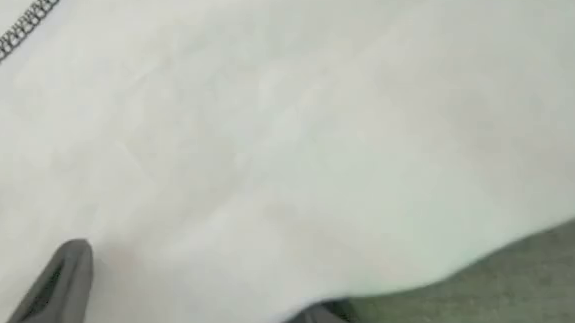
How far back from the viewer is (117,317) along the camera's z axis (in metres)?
0.094

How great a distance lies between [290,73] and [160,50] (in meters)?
0.031

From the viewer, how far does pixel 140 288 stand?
9.6 cm

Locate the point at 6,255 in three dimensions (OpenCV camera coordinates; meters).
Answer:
(-0.062, 0.021, 0.099)

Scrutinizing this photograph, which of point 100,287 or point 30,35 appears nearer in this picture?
point 100,287

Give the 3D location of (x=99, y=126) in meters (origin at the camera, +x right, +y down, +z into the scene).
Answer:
(-0.043, -0.008, 0.108)

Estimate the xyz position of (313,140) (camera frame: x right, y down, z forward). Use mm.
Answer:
(5, -4, 104)

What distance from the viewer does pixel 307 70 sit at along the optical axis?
110 millimetres

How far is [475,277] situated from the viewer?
94mm

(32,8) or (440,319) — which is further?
(32,8)

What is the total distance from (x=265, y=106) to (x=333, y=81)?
15 millimetres

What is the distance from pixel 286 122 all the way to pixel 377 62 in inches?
0.89

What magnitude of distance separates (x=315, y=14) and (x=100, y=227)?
6.7cm

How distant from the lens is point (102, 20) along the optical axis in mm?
121

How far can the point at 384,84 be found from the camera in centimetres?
10.7

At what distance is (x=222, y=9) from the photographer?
0.116 metres

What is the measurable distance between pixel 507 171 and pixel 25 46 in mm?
114

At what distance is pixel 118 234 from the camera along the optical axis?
0.100m

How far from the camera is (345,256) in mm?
94
